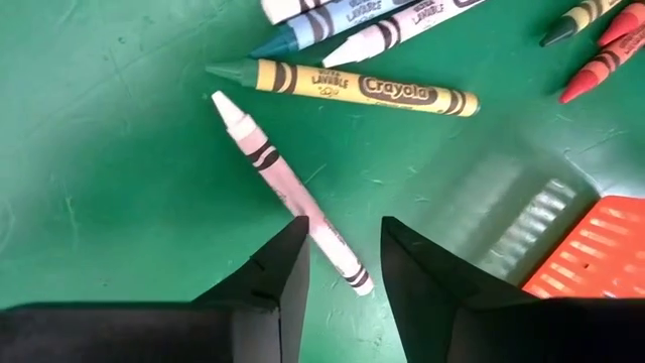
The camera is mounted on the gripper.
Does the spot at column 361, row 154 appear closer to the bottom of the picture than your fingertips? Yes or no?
no

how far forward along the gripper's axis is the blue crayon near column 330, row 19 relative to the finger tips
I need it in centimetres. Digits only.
0.8

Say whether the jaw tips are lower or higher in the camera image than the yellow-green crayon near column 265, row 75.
lower

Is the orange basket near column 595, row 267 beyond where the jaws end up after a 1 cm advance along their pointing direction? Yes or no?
yes

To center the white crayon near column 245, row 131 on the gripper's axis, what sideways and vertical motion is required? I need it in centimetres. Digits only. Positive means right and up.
(-3.3, 3.4)

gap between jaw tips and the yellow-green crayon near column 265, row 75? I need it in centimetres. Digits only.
5.7

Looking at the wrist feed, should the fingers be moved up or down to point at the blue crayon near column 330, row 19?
up

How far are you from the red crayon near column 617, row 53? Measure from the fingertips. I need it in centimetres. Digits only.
12.9

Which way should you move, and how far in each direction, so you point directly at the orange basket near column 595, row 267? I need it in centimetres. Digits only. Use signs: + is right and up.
(11.1, -3.1)

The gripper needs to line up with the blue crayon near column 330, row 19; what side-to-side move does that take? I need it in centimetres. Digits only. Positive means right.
-0.8

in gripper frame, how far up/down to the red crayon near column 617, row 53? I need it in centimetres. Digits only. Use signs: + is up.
5.7

